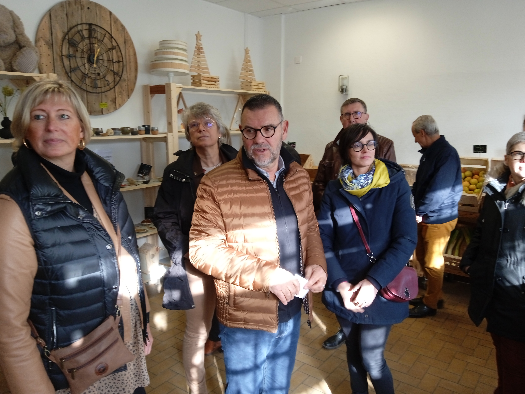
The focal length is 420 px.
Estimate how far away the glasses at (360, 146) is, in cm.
213.4
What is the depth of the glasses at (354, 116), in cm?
277.9
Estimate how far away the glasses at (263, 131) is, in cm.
156.0
